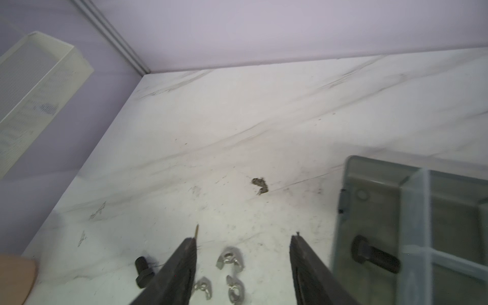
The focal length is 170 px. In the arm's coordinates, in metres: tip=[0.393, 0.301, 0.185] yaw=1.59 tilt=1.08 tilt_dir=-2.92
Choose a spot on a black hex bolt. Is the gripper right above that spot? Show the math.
Black hex bolt: pixel (363, 252)
Going straight down, the gripper lands at: (284, 256)
Gap right in the image: about 0.086 m
Gap up in the image: about 0.000 m
Image right, in the arm's axes = (cos(yaw), sin(yaw)) = (cos(1.59), sin(1.59)) = (-0.019, 1.000)
Image up, in the arm's axes = (-sin(yaw), cos(yaw)) = (-1.000, -0.019)
Move = gap right * image right + gap up * image up = 0.086 * (-0.019, 1.000) + 0.000 * (-1.000, -0.019) = (-0.002, 0.086) m
Target = tip + move = (0.393, 0.301) + (-0.002, 0.086) = (0.391, 0.387) m
Length of the move = sqrt((-0.002)^2 + 0.086^2) = 0.086 m
Lined up (within 0.02 m)? 0.086 >= 0.02, so no
